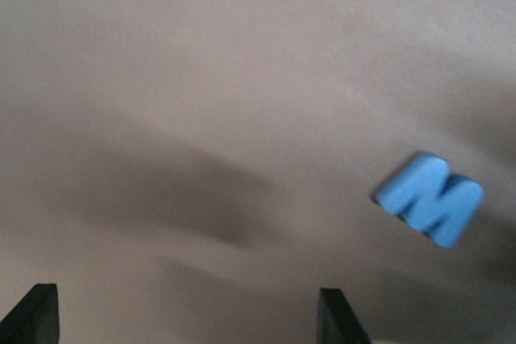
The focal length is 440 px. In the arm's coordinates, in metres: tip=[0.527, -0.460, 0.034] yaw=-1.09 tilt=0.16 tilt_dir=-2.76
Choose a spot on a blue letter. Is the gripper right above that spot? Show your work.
Blue letter: pixel (434, 201)
Spot straight below the gripper: (195, 255)
Gap right in the image ≈ 0.103 m
Gap up in the image ≈ 0.029 m
Image right, in the arm's axes = (cos(yaw), sin(yaw)) = (cos(-1.09), sin(-1.09)) = (0.462, -0.887)
Image up, in the arm's axes = (-sin(yaw), cos(yaw)) = (0.887, 0.462)
Move = gap right · image right + gap up · image up = 0.103 · (0.462, -0.887) + 0.029 · (0.887, 0.462) = (0.073, -0.078) m
Goal = tip + move = (0.527, -0.460) + (0.073, -0.078) = (0.600, -0.538) m
Length of the move = √(0.073² + (-0.078)²) = 0.107 m
Lined up (within 0.02 m)? 0.107 ≥ 0.02, so no
